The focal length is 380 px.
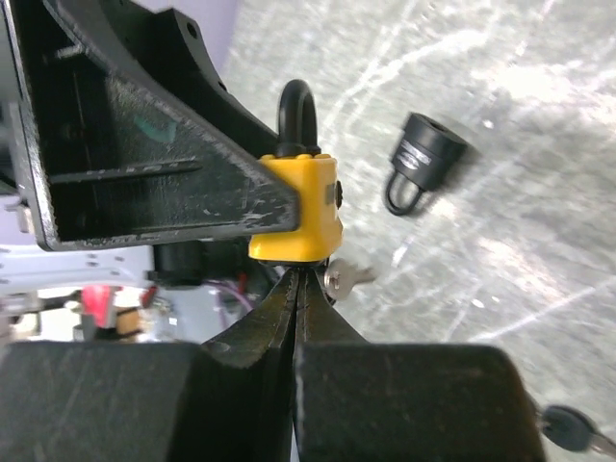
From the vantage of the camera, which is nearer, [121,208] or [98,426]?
[98,426]

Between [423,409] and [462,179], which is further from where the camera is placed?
[462,179]

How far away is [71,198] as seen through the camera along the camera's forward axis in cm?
12.4

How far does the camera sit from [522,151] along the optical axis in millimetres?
277

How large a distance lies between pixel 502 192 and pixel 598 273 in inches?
3.27

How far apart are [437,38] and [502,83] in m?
0.081

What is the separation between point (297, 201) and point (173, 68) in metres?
0.108

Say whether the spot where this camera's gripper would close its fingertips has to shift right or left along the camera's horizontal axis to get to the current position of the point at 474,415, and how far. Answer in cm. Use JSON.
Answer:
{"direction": "right", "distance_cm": 1.8}

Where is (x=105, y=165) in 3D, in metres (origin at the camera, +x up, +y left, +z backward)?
(0.022, 0.072, -0.130)

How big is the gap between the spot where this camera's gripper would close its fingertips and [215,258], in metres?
0.435

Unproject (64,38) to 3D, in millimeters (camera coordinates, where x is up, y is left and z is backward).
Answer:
(62, 82, -123)

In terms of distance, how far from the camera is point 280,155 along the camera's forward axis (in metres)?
0.127

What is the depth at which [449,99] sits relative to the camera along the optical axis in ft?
1.063

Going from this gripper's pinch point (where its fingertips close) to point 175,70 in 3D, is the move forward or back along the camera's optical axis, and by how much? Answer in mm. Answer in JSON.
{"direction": "forward", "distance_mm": 28}

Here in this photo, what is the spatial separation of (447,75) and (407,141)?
0.220 feet

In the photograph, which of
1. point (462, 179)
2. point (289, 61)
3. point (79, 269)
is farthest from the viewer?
point (289, 61)

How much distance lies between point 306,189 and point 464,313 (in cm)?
24.2

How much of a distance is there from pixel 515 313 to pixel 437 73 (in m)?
0.211

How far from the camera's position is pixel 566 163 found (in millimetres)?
255

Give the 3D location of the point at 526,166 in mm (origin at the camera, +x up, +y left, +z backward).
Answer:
(46, -154, -275)

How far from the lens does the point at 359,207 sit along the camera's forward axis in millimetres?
408

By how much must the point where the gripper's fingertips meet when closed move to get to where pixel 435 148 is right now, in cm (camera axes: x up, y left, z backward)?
(8.3, -10.2, -15.5)

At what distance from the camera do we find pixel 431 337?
13.22 inches

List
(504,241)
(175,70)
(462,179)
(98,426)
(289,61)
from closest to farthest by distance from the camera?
(98,426) → (175,70) → (504,241) → (462,179) → (289,61)

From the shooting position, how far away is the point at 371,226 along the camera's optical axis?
0.395m

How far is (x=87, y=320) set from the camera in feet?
5.757

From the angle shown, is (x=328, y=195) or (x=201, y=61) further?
(x=201, y=61)
